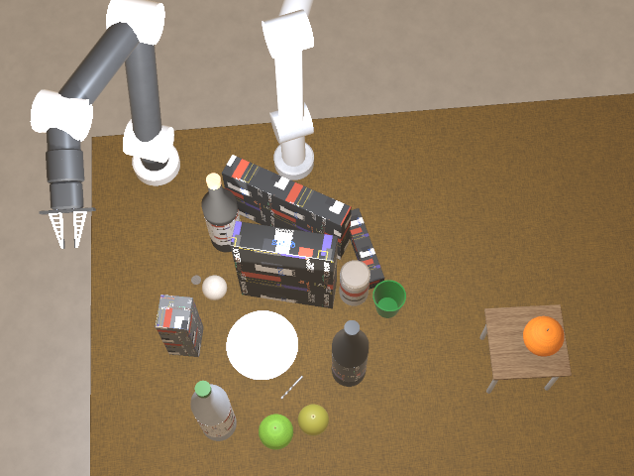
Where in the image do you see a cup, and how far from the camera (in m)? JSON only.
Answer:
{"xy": [388, 297], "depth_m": 2.216}

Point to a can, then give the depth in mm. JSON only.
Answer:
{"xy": [354, 283], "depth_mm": 2106}

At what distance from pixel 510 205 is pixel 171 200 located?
2.646ft

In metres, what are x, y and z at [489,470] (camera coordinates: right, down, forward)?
(0.367, 0.493, 2.065)

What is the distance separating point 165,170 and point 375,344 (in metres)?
0.649

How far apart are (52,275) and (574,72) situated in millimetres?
1767

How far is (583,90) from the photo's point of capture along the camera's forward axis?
313.3cm

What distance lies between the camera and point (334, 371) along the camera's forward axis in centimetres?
209.2

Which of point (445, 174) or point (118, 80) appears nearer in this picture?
point (445, 174)

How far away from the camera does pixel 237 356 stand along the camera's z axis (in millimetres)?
2158

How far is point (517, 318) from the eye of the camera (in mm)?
2032

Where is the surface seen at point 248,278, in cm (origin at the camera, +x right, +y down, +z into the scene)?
(-15.0, 8.7, 211.7)

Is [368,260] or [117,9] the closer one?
[117,9]

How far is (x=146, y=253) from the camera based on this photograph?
2.270 m

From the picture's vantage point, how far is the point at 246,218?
90.66 inches

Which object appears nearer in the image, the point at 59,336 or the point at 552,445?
the point at 552,445

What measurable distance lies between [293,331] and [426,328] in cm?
29.9

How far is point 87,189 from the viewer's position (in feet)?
9.869

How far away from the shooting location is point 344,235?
216.7cm
